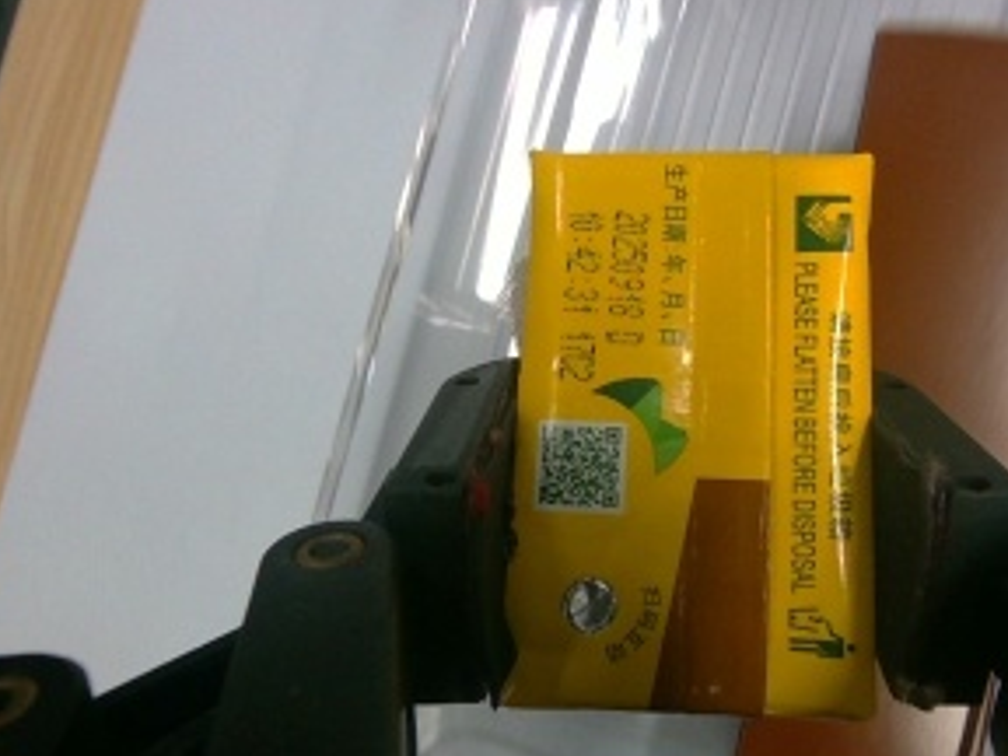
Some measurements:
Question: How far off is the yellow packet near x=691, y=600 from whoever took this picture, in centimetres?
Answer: 8.9

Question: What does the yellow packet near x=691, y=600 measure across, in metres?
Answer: 0.041

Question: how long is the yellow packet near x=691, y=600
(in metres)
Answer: 0.066

